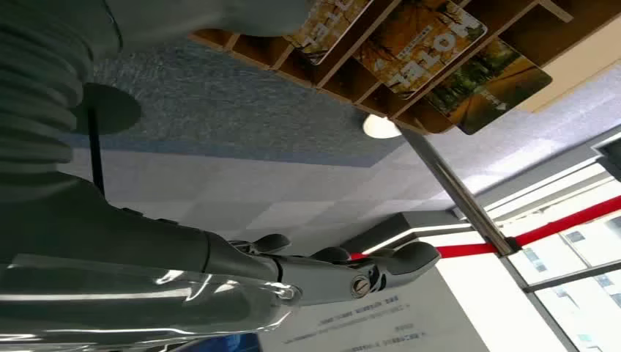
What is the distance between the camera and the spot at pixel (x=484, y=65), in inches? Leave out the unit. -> 7.8
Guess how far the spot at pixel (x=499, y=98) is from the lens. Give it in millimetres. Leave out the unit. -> 193
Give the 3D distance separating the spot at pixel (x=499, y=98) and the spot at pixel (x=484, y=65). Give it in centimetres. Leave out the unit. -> 2.3
